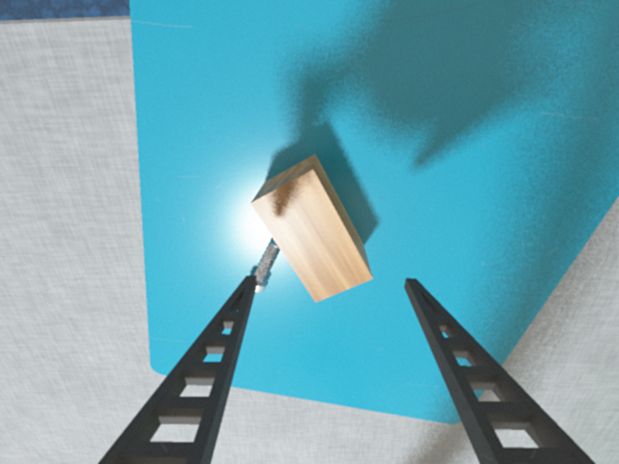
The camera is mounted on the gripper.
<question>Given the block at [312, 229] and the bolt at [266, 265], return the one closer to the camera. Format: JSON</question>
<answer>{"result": "block"}</answer>
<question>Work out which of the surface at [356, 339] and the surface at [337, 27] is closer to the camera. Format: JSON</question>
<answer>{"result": "surface at [337, 27]"}</answer>
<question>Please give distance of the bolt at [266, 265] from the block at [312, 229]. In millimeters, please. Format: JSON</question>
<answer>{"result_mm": 62}</answer>
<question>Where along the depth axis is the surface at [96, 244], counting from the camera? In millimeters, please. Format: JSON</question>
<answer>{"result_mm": 224}</answer>
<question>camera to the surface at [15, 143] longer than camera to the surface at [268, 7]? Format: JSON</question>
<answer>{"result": true}</answer>
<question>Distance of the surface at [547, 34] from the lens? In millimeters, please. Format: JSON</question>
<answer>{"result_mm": 155}</answer>
